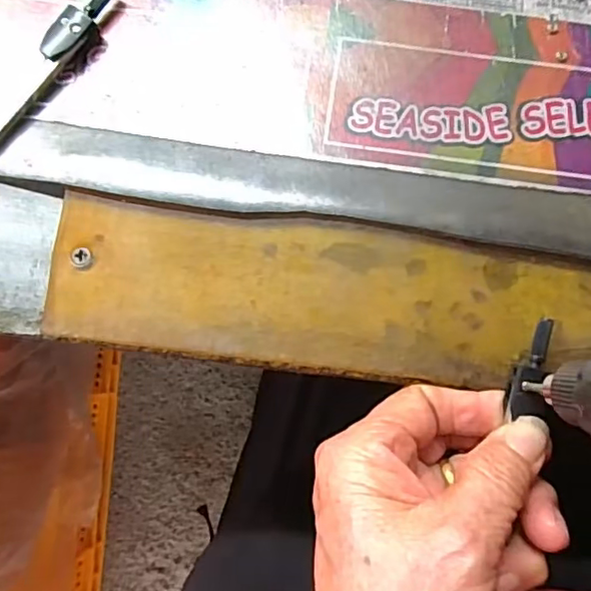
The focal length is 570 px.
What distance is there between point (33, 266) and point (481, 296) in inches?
6.92

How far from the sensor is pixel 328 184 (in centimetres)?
22.1

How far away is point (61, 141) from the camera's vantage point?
22.3 centimetres

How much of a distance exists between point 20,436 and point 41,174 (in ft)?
1.181

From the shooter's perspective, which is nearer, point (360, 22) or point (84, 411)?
point (360, 22)

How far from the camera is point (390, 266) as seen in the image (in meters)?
0.221

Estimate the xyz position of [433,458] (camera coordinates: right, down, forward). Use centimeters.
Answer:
(5.3, 6.3, 22.0)

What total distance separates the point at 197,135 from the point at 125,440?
0.701 m

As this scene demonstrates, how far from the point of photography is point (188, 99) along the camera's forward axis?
23.1 centimetres

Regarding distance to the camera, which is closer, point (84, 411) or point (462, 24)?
point (462, 24)

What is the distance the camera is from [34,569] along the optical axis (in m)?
0.530

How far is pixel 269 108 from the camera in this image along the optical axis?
230 mm

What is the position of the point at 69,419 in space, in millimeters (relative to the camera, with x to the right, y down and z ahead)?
(-224, 122, 555)

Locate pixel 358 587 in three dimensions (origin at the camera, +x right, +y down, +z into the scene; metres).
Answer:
(0.018, 0.085, 0.165)

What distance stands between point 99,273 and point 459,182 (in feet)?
0.475

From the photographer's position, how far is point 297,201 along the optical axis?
21.8cm

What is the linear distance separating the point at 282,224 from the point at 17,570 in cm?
44.9

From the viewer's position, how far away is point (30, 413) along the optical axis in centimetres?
51.1

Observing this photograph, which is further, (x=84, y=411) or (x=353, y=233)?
(x=84, y=411)

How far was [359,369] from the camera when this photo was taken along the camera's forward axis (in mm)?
215

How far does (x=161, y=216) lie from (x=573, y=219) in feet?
0.518
